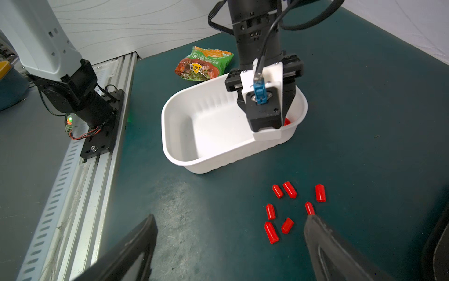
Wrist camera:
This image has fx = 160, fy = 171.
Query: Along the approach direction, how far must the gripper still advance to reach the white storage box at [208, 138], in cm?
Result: Approx. 23.9cm
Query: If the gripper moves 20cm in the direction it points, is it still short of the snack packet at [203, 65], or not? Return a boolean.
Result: True
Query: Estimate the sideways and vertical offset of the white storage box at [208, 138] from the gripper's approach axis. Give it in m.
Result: Left 0.045m, down 0.066m
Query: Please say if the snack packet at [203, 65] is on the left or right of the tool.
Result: Left
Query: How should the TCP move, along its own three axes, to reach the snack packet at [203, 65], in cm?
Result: Left 6.7cm, up 6.0cm, forward 37.6cm
